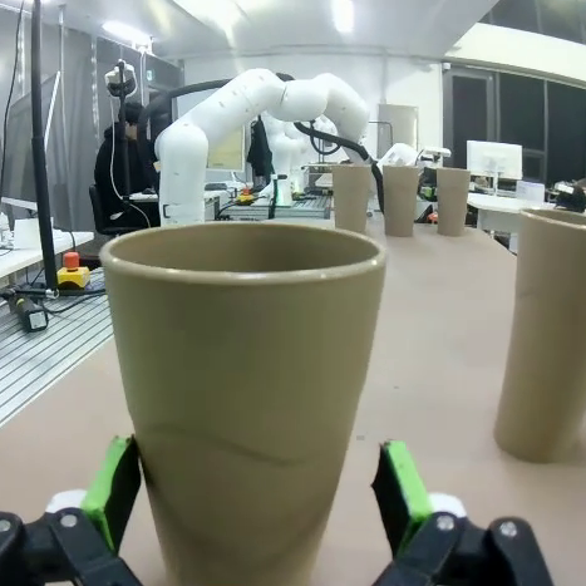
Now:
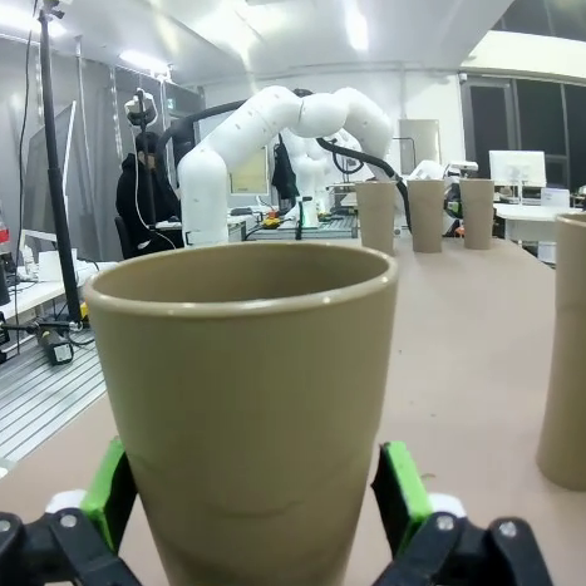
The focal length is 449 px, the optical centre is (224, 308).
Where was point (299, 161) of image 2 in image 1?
[276, 139]
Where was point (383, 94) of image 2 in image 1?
[364, 78]
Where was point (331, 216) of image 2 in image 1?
[305, 195]
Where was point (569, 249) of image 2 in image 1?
[529, 240]
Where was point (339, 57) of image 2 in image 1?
[323, 38]
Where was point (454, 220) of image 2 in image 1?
[427, 206]
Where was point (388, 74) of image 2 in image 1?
[371, 59]
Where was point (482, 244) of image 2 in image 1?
[454, 231]
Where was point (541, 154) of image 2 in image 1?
[519, 148]
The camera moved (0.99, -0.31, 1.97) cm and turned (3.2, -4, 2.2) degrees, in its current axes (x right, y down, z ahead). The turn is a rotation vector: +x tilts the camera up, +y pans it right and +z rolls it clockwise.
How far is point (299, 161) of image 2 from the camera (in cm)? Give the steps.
Match in image 1: (276, 139)
Lens distortion: too large to triangulate
Depth: about 240.0 cm
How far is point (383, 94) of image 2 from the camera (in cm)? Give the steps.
Match in image 1: (364, 78)
Lens distortion: too large to triangulate
Depth: about 523.3 cm
